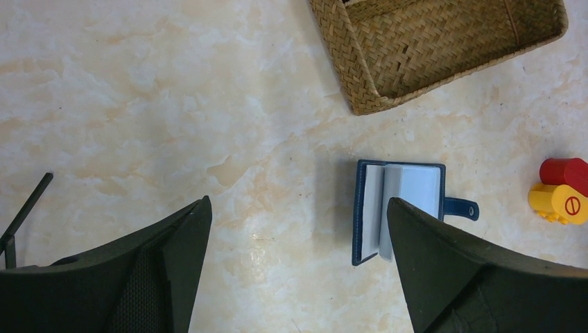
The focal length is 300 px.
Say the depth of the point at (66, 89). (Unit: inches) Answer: 11.2 inches
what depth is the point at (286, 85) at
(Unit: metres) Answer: 0.327 metres
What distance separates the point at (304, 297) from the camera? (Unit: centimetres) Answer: 33.6 centimetres
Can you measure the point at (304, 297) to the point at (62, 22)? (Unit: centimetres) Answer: 37.1 centimetres
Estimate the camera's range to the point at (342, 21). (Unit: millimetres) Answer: 285 millimetres
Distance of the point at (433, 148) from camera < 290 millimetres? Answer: no
